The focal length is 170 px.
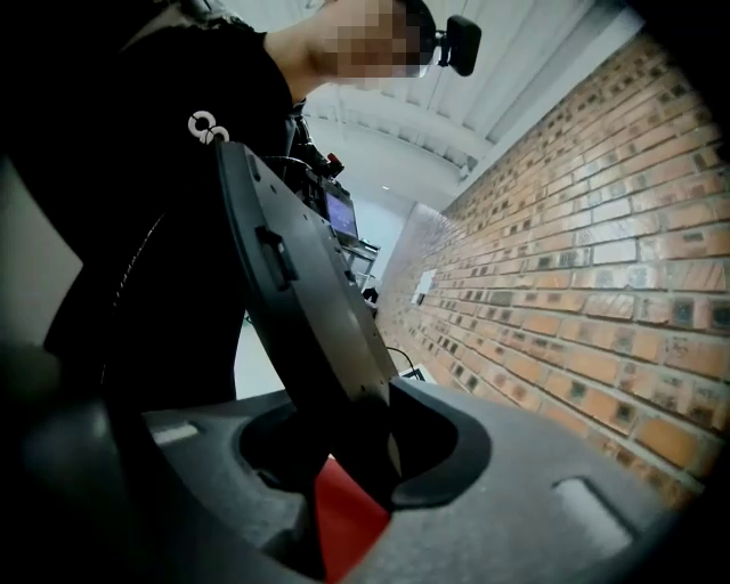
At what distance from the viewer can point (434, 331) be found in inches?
35.94

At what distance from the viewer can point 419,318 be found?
1.209 m

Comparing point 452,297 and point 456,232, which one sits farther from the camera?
point 456,232

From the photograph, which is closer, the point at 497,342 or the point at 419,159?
the point at 497,342

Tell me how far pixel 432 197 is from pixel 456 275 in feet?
4.005

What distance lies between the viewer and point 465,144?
40.89 inches

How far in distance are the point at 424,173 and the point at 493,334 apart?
5.508 ft

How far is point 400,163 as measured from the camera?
149.5 centimetres

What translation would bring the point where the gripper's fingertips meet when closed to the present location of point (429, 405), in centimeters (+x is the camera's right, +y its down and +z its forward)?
(3.4, -0.5, -4.3)

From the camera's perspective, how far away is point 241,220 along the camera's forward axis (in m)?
0.052

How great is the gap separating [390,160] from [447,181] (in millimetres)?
619

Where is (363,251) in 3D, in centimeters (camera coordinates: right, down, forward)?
(-14.2, -152.8, 620.1)

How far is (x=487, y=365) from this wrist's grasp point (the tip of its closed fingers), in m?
0.550

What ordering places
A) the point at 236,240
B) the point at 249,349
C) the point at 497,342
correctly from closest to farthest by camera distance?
the point at 236,240, the point at 497,342, the point at 249,349

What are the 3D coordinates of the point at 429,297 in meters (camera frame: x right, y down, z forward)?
(0.445, 0.028, 1.192)

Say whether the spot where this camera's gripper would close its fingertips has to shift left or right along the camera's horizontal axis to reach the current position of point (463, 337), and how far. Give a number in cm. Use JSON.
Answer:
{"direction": "right", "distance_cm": 40.2}

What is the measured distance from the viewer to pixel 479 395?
0.427 m

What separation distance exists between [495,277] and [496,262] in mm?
75

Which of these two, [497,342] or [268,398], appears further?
[497,342]

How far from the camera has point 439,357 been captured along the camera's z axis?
744 mm

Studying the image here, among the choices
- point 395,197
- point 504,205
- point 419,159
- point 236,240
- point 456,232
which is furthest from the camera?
point 395,197

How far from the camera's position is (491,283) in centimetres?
60.5

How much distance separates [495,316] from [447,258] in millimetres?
728

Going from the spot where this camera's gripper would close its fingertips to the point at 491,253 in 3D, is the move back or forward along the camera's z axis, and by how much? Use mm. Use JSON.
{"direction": "forward", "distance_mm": 561}

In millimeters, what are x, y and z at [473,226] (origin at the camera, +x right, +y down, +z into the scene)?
(653, -409, 920)

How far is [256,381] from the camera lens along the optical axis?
144.9cm

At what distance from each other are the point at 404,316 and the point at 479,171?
1396 millimetres
